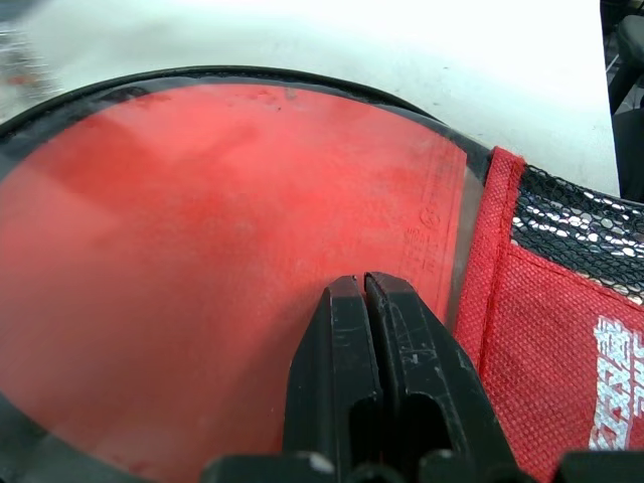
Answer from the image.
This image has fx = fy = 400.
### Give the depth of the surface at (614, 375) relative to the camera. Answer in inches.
3.9 in

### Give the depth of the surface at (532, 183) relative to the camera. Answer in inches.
5.5 in

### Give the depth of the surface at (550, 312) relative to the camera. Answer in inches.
4.3 in

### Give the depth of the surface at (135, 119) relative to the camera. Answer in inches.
5.6 in

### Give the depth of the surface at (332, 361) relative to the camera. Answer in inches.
2.6 in

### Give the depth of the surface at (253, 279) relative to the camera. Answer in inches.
4.4 in

